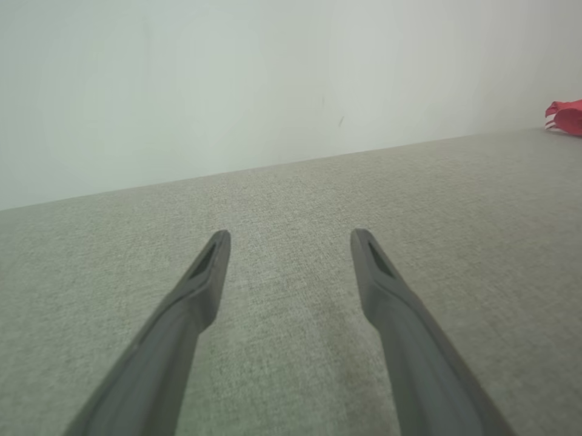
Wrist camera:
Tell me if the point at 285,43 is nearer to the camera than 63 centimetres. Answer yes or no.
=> yes
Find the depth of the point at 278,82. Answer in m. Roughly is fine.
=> 0.44
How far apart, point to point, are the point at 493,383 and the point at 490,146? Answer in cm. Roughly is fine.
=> 31
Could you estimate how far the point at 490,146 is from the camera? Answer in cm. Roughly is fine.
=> 33
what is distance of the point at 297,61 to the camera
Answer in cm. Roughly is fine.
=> 44
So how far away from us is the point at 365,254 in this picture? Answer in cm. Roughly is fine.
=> 10
